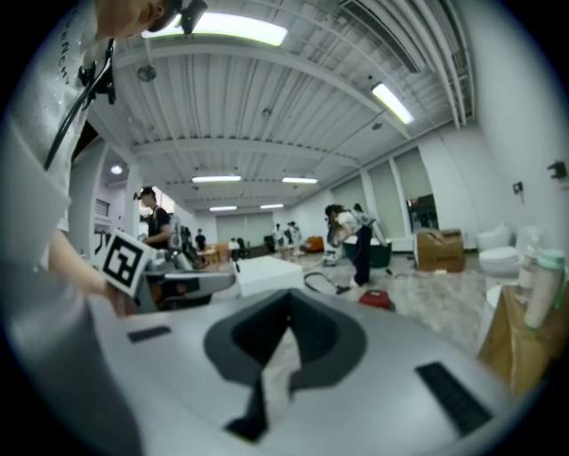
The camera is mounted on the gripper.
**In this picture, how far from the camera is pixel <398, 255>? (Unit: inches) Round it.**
Approximately 114in.

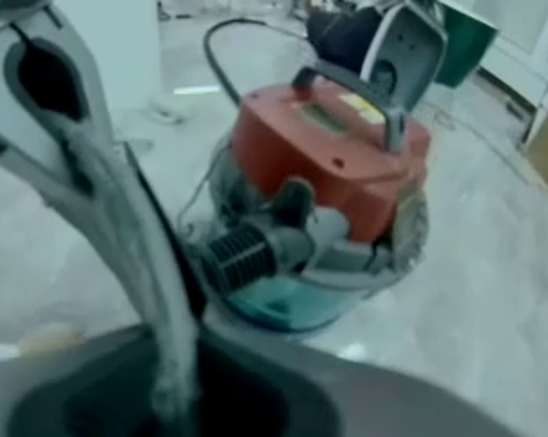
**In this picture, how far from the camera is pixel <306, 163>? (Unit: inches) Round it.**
Approximately 9in.

